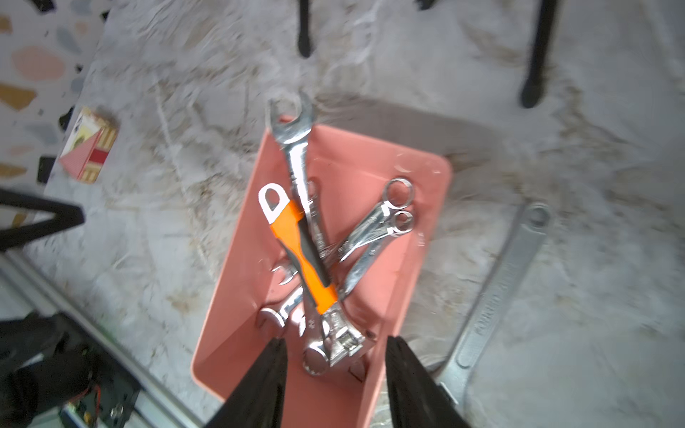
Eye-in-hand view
Q: how far in front of the tool tip is the storage box at (237, 282), along the approach
Give it in inches. Tell me briefly.
A: Roughly 4.5 inches ahead of the tips.
Q: Is the storage box at (237, 282) to the gripper's left or to its right? Tell me briefly.
A: It's left for the storage box at (237, 282).
